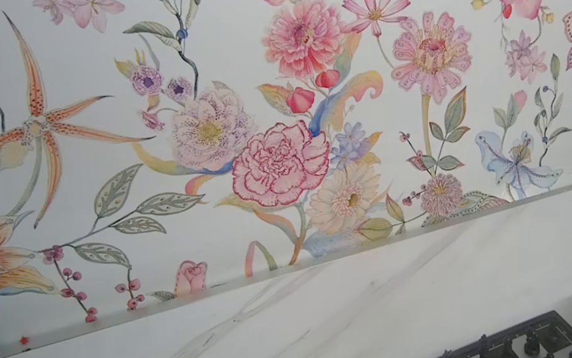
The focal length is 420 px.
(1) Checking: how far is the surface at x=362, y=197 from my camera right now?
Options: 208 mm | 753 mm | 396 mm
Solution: 753 mm
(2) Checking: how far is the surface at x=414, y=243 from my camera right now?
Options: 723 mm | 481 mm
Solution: 723 mm
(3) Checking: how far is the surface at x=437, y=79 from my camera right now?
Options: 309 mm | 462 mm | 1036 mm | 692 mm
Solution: 692 mm
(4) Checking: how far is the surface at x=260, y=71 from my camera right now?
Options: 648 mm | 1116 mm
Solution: 648 mm
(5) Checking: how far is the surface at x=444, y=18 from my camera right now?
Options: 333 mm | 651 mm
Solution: 651 mm
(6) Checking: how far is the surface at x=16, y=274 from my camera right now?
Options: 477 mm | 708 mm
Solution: 708 mm
